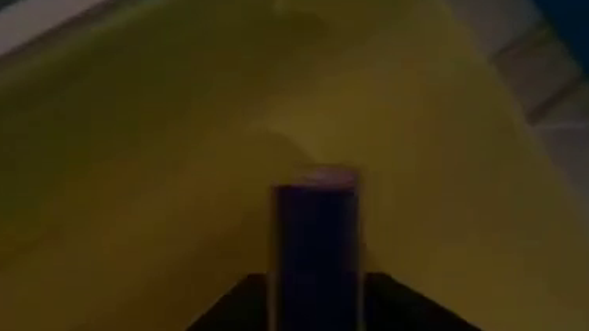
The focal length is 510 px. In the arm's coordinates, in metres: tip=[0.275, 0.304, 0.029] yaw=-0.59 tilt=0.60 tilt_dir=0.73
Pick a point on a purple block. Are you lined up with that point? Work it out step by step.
Purple block: pixel (312, 297)
Going straight down, the gripper lands at: (316, 296)
Offset right in the image: about -0.004 m
Offset up in the image: about -0.001 m
Image right, in the arm's axes = (cos(yaw), sin(yaw)) = (cos(-0.59), sin(-0.59)) = (0.831, -0.556)
Image up, in the arm's axes = (-sin(yaw), cos(yaw)) = (0.556, 0.831)
Move = offset right * image right + offset up * image up = -0.004 * (0.831, -0.556) + (-0.001) * (0.556, 0.831) = (-0.004, 0.001) m
New position = tip + move = (0.275, 0.304) + (-0.004, 0.001) = (0.271, 0.305) m
Distance to move = sqrt((-0.004)^2 + 0.001^2) = 0.004 m
Lined up (within 0.02 m)? 0.004 < 0.02, so yes
